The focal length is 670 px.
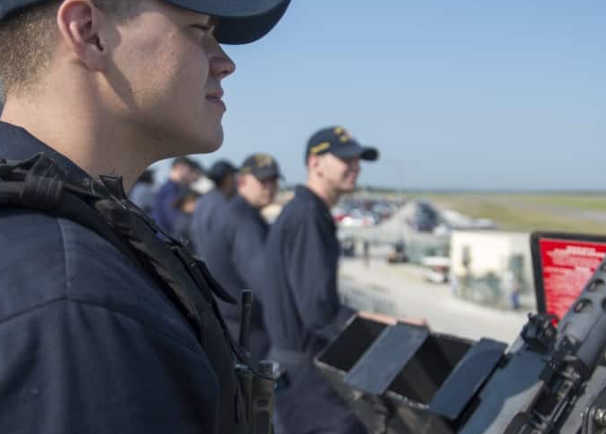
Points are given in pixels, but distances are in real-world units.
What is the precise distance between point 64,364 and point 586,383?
153 cm

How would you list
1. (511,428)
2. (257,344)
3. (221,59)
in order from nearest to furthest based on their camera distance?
(221,59) < (511,428) < (257,344)

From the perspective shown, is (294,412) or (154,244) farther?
(294,412)

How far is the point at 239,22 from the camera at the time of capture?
4.73 ft

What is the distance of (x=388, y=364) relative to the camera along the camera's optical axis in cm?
258

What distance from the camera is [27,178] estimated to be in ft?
3.48

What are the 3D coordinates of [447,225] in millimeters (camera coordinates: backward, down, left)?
(-59759, 817, -13127)

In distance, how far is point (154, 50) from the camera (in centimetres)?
129

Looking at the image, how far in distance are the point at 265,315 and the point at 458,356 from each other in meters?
2.02

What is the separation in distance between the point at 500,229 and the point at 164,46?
49768 millimetres

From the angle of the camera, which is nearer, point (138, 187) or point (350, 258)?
point (138, 187)

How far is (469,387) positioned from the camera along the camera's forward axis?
211 centimetres

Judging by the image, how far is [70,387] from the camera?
2.94ft

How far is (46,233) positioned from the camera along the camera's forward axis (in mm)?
1023

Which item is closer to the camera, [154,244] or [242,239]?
[154,244]

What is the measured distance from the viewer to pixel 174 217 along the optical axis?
9.09 metres

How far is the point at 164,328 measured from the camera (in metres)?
1.01

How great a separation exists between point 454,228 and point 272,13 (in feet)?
172

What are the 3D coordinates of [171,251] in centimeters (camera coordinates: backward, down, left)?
(-133, 7, 26)

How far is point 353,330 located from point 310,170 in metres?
1.76

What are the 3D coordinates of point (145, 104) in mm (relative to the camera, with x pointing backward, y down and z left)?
(-1309, -218, 303)

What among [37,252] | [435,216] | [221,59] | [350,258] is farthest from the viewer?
[435,216]

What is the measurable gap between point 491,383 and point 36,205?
147 centimetres
